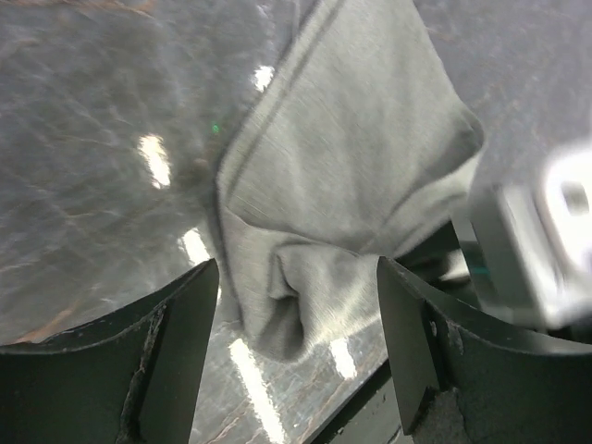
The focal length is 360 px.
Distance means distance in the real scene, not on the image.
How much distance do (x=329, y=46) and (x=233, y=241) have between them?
13.1 cm

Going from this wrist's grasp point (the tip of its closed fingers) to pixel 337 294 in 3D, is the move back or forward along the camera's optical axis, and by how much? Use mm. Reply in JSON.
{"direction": "forward", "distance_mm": 65}

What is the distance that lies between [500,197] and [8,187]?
169 millimetres

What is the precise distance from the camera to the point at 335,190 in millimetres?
242

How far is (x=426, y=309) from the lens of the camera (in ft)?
0.31

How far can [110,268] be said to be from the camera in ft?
0.53

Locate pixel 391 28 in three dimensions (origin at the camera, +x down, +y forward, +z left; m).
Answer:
(-0.136, 0.250, -0.063)

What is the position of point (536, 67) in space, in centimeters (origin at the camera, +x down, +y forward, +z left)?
(-18.2, 41.7, -27.3)

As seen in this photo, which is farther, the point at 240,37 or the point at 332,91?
the point at 332,91

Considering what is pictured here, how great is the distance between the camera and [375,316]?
24.5 cm

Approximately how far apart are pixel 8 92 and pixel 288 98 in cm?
12.7

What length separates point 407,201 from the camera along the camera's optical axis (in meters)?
0.30

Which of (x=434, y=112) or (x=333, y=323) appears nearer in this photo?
(x=333, y=323)

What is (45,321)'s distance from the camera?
0.15 meters

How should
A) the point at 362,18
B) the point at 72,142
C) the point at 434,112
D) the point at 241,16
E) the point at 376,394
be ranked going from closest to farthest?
the point at 72,142 → the point at 241,16 → the point at 362,18 → the point at 434,112 → the point at 376,394

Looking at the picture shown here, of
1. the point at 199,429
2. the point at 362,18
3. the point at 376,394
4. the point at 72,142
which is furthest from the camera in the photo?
the point at 376,394

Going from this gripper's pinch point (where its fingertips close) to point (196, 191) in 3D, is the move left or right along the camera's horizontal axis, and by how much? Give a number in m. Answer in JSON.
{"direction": "left", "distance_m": 0.051}

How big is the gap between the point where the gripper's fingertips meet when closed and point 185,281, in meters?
0.05

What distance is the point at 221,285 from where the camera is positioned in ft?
0.66

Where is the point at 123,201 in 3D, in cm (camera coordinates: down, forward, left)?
(-1.0, 16.1, 7.9)

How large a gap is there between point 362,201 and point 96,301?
0.578 ft

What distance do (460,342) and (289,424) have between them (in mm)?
222

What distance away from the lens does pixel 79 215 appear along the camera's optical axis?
0.15 metres

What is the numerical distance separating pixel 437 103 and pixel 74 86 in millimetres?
263

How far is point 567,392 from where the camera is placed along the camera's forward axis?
48 millimetres

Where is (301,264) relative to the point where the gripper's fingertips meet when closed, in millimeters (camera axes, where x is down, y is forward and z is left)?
(5, 59, -2)

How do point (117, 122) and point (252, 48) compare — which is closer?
point (117, 122)
